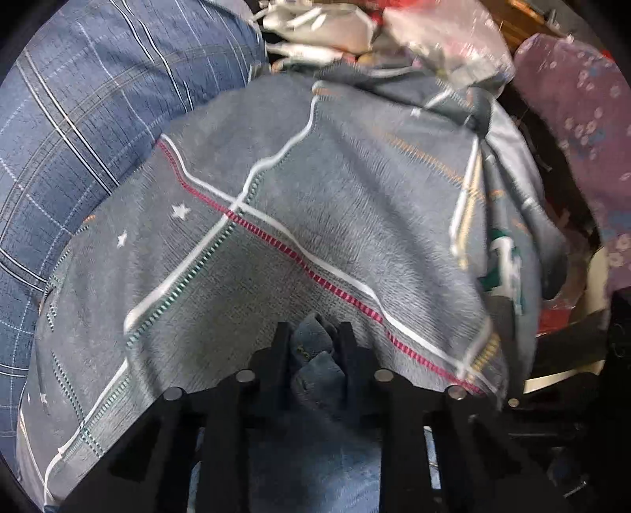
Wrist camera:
Straight-line distance, the grey patterned blanket at <315, 197> to the point at <297, 446>?
Options: 0.26 meters | 0.17 meters
0.17 meters
How far off is the grey patterned blanket at <315, 197> from whoever took this picture?
Options: 0.18 meters | 0.12 meters
0.18 meters
Give the depth of the point at <459, 364> relative to the camera.
Options: 0.26 meters | 0.06 meters | 0.03 meters | 0.13 meters
0.13 meters
Compute the depth of the point at <315, 225> in camera coordinates.
Options: 0.37 meters | 0.17 meters
0.17 meters
how far apart the point at <315, 225> and the point at <397, 129>
Options: 0.43 meters | 0.26 meters | 0.10 meters | 0.16 meters
0.16 meters
The point at <459, 364>: more than 0.07 meters from the lens or not?
Options: Yes | No
Yes
For this image, is the camera closer to the point at <493, 186> or not, when compared with the point at <297, 446>?
Options: No | Yes
No
